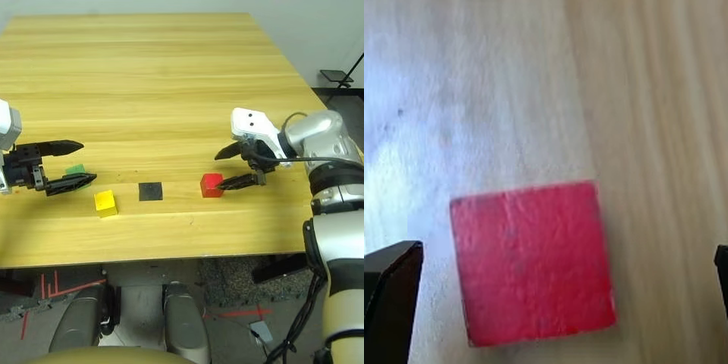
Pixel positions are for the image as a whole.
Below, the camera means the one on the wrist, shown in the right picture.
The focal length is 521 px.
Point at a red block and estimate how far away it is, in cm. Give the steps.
Location: (532, 263)
Endpoints: (523, 189), (542, 338)
Size in the image = sqrt((542 - 523)^2 + (338 - 189)^2) = 150 px
Actual size ≈ 3.9 cm
Depth = focal length * actual size / size in the image = 521 * 3.9 / 150 = 13.5 cm
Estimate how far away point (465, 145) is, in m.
0.176
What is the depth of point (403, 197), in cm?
17.4
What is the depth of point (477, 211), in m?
0.138
